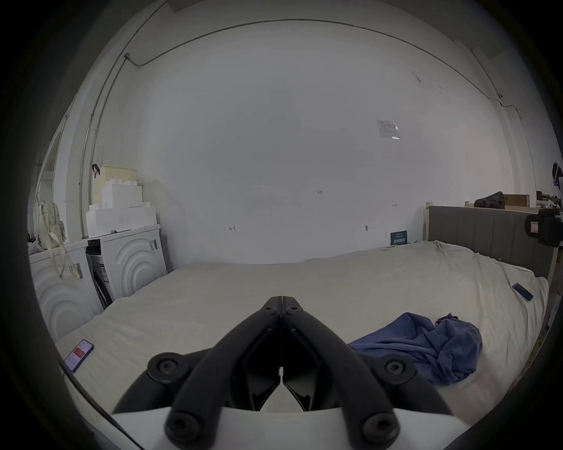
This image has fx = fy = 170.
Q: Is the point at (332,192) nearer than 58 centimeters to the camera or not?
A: No.
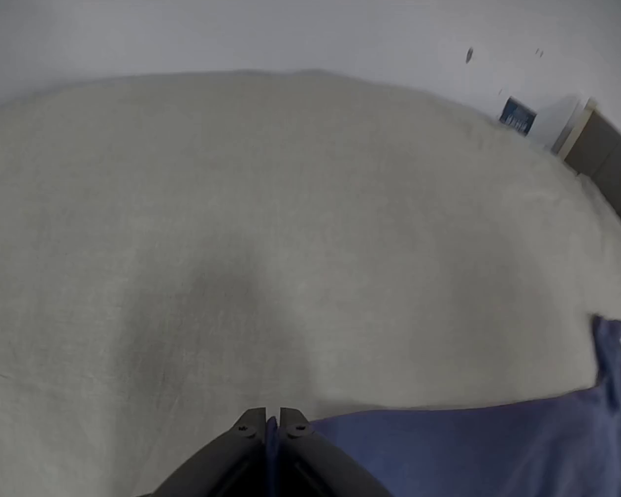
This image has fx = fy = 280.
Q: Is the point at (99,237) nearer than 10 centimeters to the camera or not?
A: No.
